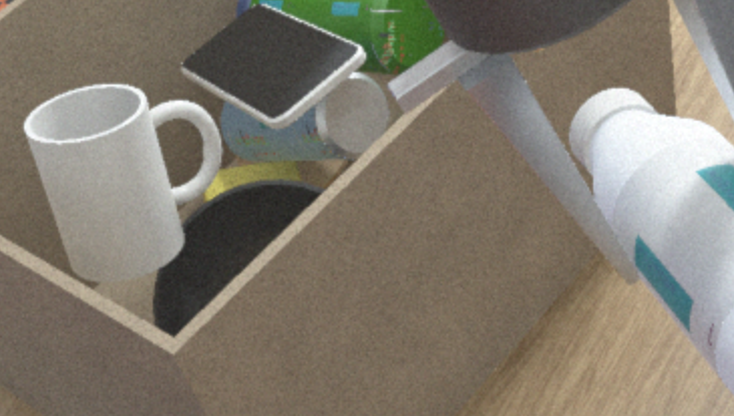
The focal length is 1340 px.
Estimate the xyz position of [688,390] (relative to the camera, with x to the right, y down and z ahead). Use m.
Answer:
(0.192, 0.109, 0.787)

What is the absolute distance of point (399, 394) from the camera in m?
0.755

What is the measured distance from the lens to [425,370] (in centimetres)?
76.8

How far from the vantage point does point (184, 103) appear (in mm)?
765

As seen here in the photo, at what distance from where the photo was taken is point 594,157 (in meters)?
0.438

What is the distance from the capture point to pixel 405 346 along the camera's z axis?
0.742m

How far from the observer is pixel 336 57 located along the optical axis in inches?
31.80

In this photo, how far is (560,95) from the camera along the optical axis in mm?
774

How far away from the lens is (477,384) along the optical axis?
821 mm

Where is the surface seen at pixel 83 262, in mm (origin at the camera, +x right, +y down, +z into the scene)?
(-161, 31, 760)
